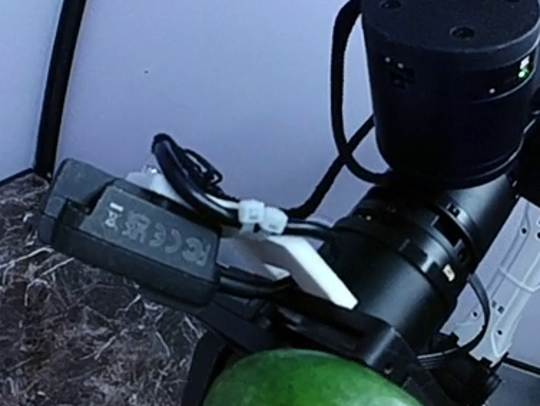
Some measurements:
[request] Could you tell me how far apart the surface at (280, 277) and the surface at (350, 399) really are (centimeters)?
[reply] distance from the surface at (280, 277) to the surface at (350, 399) is roughly 10 centimeters
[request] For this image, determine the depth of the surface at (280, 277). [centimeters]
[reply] Measured from the camera, the surface at (280, 277) is 18 centimeters away.
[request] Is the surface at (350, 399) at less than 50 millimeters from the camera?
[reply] no
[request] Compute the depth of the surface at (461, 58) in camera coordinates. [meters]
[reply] The range from the camera to the surface at (461, 58) is 0.12 meters.
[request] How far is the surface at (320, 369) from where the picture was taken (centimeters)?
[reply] The camera sees the surface at (320, 369) at a depth of 8 centimeters.
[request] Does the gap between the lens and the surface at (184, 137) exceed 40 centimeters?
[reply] yes
